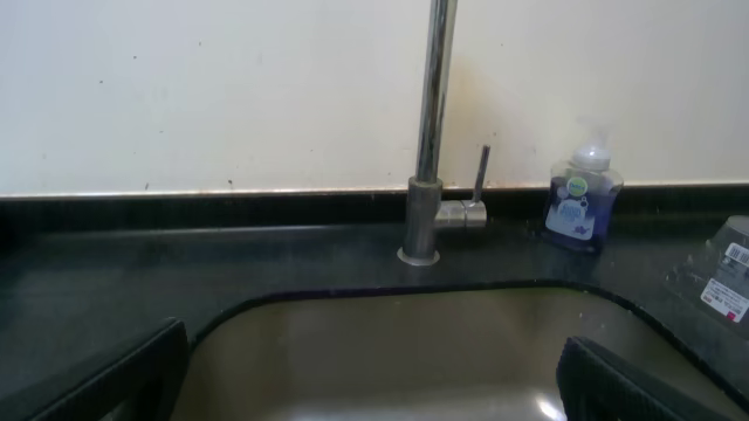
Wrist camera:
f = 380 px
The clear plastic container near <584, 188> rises 109mm from the countertop.
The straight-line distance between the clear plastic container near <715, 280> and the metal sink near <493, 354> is 223mm.
